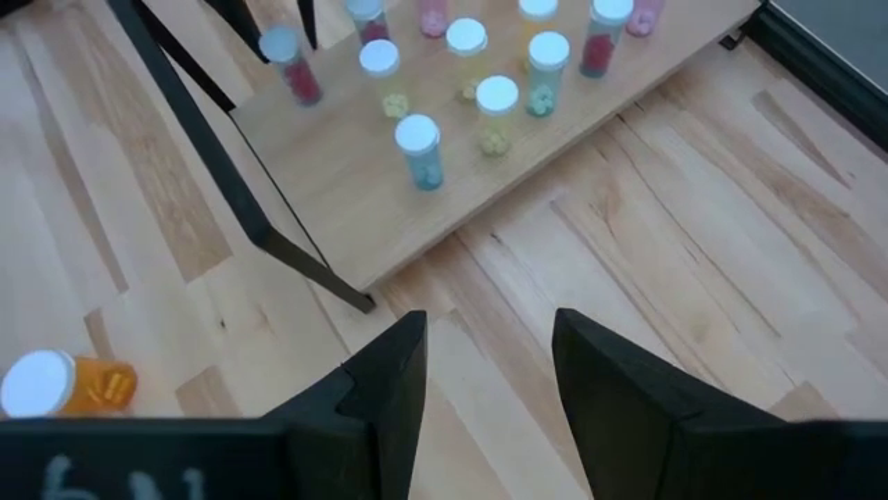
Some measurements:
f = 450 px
Going from the bottom of the image toward the top, which do you get to later: the white cap at pixel x=497, y=89 or the orange bottle at pixel x=63, y=384?
the white cap

Which way in the image would the orange bottle at pixel x=63, y=384 need to slide to cover the white cap at pixel x=497, y=89, right or left?
right

If a robot used the small white-capped bottle at pixel x=380, y=60's position as its estimate of where the orange bottle at pixel x=63, y=384 is, which way would that estimate be off in the image, right or left?
right

